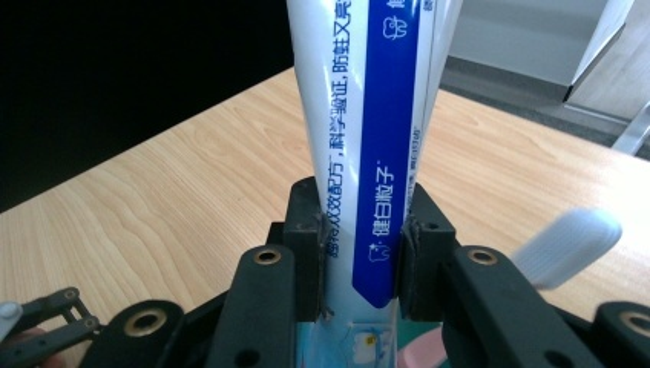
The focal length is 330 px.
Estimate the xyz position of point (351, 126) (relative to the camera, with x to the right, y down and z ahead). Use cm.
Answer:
(0.6, -1.2, 7.1)

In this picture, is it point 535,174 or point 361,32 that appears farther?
point 535,174

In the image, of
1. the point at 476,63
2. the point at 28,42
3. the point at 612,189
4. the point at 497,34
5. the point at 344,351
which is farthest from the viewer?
the point at 476,63

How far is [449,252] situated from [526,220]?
0.24 m

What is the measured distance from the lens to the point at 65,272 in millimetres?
290

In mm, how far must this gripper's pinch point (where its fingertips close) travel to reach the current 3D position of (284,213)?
203

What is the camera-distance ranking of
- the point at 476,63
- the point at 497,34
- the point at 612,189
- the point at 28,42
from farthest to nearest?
the point at 476,63
the point at 497,34
the point at 28,42
the point at 612,189

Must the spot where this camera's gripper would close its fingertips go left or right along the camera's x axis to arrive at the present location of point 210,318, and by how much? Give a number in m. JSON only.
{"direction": "left", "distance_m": 0.032}

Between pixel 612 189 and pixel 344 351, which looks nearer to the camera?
pixel 344 351

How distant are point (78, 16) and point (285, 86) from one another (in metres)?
0.34

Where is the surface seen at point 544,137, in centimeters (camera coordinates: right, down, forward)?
(23.1, -5.0, 34.5)

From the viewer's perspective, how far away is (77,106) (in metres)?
0.56

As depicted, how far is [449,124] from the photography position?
0.38 meters

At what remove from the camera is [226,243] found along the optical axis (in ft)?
0.96

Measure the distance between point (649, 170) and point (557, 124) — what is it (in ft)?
3.62

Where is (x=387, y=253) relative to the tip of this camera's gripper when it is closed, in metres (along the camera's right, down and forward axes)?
(0.006, 0.009, -0.031)

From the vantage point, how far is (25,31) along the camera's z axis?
1.546ft

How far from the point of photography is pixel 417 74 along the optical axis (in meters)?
0.07

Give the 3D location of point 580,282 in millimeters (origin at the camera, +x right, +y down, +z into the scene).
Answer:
(182, 69, 233)

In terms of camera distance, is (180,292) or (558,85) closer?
(180,292)

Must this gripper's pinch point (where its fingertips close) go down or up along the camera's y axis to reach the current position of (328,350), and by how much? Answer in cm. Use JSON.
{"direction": "down", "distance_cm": 3.6}

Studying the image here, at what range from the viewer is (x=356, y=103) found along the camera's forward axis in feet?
0.23

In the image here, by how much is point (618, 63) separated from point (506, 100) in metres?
0.58

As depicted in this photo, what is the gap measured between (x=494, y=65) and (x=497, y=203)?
1390mm

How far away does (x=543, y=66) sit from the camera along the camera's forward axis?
1.30m

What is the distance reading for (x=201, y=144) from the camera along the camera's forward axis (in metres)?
0.40

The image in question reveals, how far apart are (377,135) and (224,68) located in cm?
70.8
